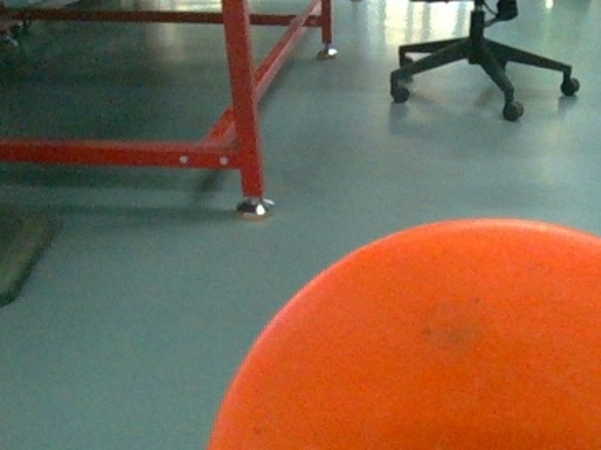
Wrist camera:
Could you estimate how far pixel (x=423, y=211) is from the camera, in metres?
1.433
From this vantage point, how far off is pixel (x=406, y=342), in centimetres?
7.0
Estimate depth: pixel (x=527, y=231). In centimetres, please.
7.1
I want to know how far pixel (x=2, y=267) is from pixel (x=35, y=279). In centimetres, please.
5.6
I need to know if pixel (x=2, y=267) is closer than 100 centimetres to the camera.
no
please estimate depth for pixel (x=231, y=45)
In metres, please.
1.269
